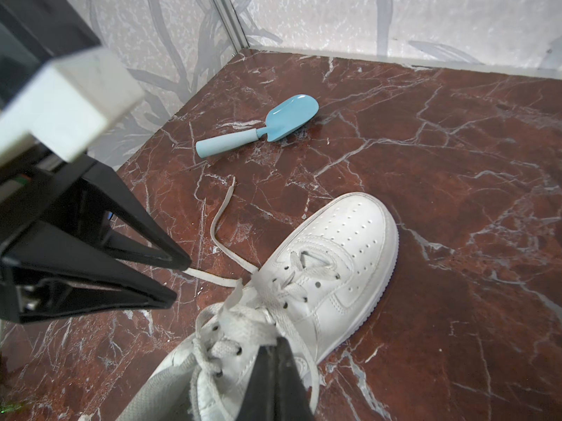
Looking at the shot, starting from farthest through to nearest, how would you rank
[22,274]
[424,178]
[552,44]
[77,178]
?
[552,44], [424,178], [77,178], [22,274]

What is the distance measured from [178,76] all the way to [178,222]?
40.9 centimetres

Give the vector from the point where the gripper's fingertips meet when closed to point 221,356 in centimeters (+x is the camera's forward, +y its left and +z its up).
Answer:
(3.8, 2.9, -2.6)

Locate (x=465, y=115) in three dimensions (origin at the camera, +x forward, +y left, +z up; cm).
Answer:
(27.4, -20.5, 9.9)

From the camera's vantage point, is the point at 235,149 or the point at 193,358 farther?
the point at 235,149

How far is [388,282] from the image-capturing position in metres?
0.206

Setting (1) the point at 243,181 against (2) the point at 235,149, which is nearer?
(1) the point at 243,181

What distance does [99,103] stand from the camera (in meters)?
0.077

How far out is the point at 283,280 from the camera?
17.3cm

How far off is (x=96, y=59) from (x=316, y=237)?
16.1 cm

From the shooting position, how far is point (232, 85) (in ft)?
1.692

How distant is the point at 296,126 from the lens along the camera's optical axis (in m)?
0.338

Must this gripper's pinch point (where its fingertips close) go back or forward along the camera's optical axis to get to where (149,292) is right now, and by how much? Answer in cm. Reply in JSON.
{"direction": "forward", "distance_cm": 4.3}

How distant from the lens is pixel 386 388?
0.180 m

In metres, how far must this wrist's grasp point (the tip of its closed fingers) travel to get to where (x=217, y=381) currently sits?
0.058

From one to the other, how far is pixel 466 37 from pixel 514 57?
0.190 feet

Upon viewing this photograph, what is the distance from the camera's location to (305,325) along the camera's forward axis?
15.7 cm

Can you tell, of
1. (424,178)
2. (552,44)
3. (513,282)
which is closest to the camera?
(513,282)

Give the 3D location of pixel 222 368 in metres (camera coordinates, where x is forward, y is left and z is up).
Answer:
(0.130, 0.033, -0.082)

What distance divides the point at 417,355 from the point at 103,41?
27.11 inches

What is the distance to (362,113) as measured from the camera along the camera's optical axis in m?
0.333

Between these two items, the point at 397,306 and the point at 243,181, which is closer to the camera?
the point at 397,306

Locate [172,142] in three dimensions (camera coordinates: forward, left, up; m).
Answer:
(0.486, 0.226, 0.132)

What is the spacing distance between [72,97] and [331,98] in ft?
1.171

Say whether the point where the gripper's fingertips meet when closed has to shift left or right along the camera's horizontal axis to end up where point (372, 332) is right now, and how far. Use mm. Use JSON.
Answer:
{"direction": "right", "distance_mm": 81}

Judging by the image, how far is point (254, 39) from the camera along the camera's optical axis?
60.0 centimetres

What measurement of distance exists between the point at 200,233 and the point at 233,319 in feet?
0.662
